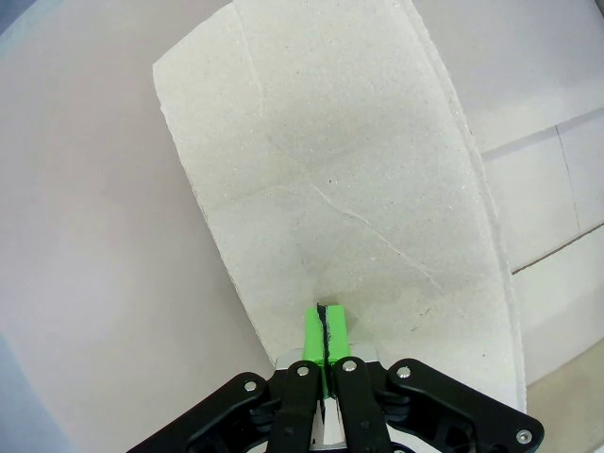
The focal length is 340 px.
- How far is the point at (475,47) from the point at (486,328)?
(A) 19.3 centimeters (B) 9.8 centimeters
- A
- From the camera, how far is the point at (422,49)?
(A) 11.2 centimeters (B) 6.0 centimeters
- A
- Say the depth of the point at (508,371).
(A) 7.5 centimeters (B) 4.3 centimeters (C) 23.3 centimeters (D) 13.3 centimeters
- D
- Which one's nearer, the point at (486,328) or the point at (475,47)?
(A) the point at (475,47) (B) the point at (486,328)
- B
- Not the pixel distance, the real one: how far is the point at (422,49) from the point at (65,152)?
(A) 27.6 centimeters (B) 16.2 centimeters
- A
